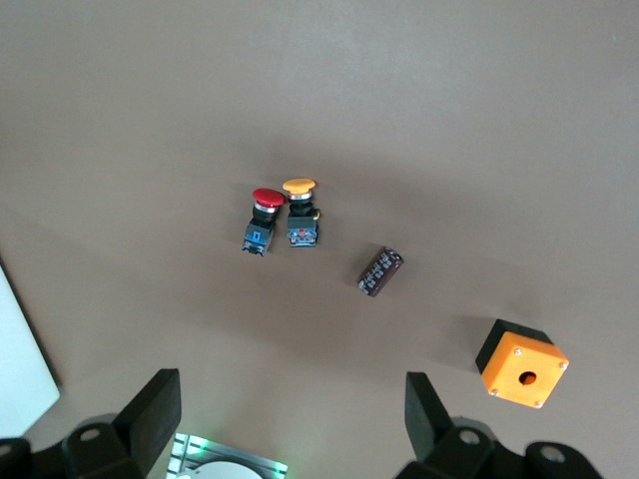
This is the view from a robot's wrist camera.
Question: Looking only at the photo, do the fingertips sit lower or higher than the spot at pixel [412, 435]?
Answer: higher

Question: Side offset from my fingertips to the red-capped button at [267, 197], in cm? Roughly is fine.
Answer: 5 left

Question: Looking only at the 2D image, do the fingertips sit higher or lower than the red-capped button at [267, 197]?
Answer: lower

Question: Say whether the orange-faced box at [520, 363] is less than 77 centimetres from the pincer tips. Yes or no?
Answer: yes

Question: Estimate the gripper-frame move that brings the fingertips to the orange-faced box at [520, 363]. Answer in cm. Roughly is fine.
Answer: 26 right, then 13 down, then 29 forward

